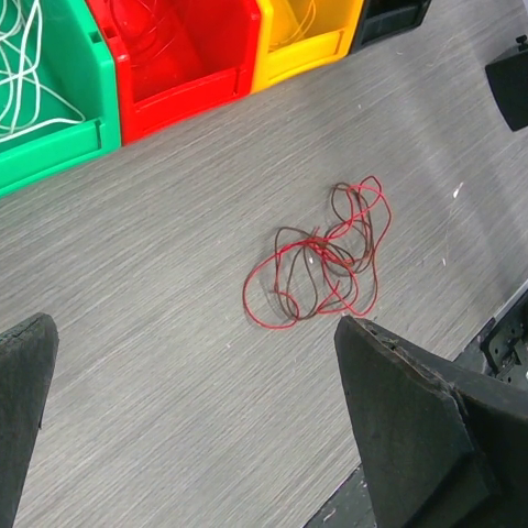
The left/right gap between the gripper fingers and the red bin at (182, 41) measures 0.8 inches to the left.
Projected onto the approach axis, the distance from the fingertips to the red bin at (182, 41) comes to 12.3 inches.
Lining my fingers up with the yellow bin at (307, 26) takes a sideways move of 3.7 inches to the right.
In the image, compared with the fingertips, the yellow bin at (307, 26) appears higher.
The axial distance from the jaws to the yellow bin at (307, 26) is 14.7 inches.
